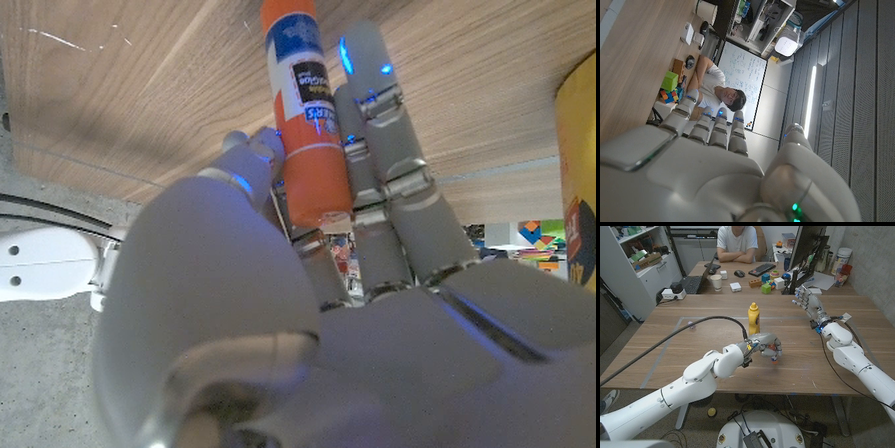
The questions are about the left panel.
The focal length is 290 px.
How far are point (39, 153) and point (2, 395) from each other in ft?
1.524

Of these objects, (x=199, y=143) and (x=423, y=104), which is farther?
(x=199, y=143)

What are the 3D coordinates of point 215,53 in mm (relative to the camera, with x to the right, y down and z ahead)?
(-63, -118, 218)

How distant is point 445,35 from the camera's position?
20.3 cm

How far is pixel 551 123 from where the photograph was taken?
0.293 m

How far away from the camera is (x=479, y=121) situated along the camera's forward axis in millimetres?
293

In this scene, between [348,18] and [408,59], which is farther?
[408,59]

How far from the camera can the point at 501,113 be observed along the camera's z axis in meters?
0.280

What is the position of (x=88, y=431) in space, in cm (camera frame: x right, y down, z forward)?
(-49.0, 44.6, 60.7)

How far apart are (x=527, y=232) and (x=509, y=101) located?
58.5 centimetres

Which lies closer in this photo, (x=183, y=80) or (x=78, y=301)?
(x=183, y=80)

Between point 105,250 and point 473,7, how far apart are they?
0.331 m

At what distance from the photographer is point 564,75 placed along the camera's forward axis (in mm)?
235

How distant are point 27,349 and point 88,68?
2.022ft

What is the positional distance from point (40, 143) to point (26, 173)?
24.1 centimetres

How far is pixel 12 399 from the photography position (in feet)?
1.684

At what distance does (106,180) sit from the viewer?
0.546 meters

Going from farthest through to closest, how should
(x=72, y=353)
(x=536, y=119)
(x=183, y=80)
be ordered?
(x=72, y=353) > (x=536, y=119) > (x=183, y=80)

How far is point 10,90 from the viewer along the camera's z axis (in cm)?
27.2

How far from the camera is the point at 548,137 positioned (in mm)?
315

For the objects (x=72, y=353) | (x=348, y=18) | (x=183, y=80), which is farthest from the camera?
(x=72, y=353)

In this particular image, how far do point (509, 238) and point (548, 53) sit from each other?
63.9 cm

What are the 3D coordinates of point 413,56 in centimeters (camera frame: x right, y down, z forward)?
(7.6, -10.5, 21.9)
